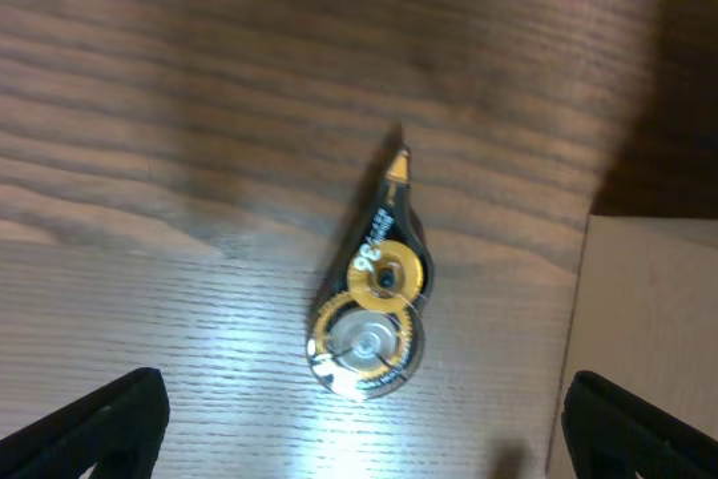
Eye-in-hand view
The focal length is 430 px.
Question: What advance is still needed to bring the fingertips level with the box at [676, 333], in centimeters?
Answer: The fingertips would draw even with the box at [676, 333] after a forward move of 4.3 cm.

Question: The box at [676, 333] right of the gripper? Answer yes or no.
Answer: yes

